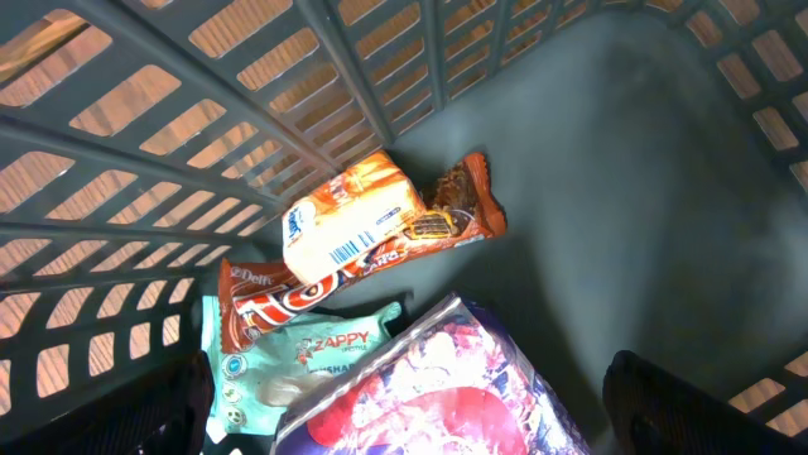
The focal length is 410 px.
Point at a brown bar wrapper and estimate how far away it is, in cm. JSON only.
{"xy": [265, 296], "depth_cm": 21.9}
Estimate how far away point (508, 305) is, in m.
0.254
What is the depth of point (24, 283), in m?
0.143
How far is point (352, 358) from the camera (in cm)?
22.6
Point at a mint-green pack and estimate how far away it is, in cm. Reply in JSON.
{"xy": [309, 351], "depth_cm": 23.3}
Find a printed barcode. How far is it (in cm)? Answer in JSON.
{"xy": [349, 250], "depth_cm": 21.3}
